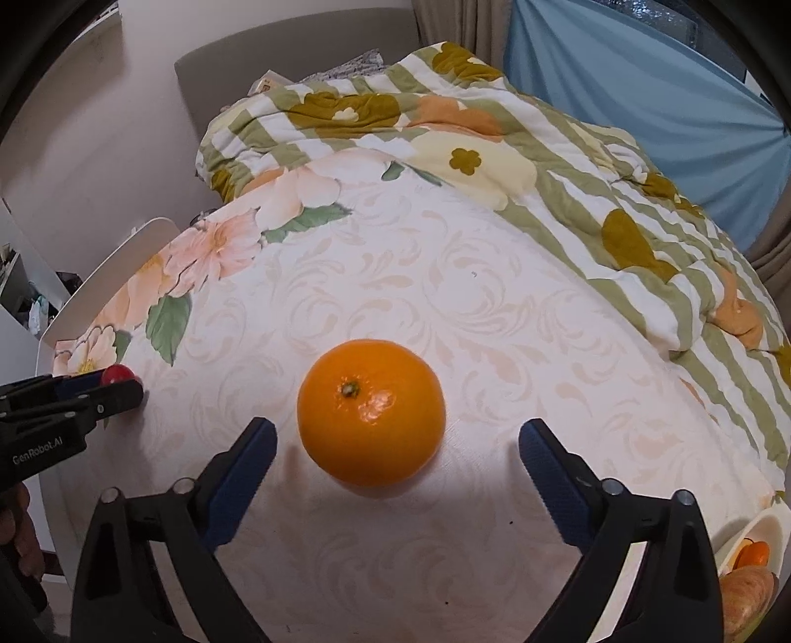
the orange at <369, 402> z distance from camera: 9.7 cm
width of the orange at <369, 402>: 5.5 cm
